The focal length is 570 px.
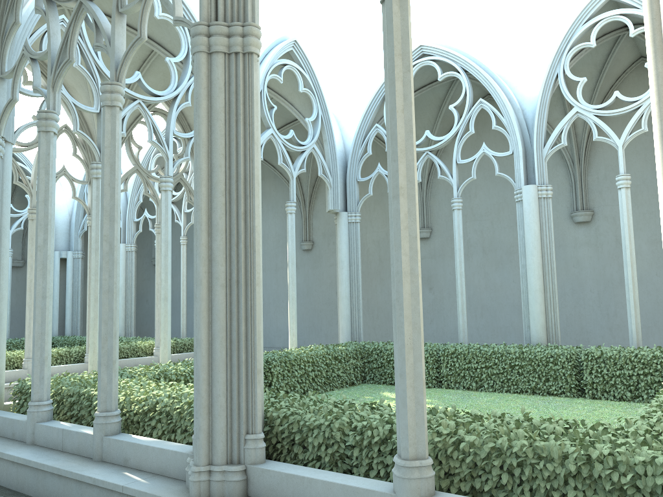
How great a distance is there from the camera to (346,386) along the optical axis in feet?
39.5

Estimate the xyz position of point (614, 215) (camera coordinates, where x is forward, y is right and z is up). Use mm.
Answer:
(14575, 7174, 830)

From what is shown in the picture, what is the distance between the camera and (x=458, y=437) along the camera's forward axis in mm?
3875

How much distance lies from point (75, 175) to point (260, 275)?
72.2ft

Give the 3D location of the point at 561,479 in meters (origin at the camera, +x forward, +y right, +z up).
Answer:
(3.39, 1.36, -1.37)

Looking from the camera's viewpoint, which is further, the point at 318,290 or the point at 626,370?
the point at 318,290

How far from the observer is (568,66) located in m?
11.4

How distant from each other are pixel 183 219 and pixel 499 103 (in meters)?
10.4

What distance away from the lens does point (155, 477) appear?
4819 mm

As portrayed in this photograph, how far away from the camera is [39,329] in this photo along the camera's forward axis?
20.7 ft

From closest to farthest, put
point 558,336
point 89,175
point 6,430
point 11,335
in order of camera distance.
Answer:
point 6,430
point 558,336
point 89,175
point 11,335

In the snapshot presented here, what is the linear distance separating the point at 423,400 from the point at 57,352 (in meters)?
12.0

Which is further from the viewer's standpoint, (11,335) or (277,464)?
(11,335)

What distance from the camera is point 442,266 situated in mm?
17280

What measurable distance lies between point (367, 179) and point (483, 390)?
579cm

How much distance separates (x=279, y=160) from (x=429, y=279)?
717 cm

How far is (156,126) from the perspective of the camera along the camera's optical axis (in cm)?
975

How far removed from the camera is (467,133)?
12.6 metres

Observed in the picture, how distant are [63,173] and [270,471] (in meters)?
11.3

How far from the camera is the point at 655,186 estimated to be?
14.1m

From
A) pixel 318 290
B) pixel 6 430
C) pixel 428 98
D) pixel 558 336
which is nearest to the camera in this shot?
pixel 6 430

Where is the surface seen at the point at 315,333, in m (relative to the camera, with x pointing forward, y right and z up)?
(19.96, -0.55, -2.96)
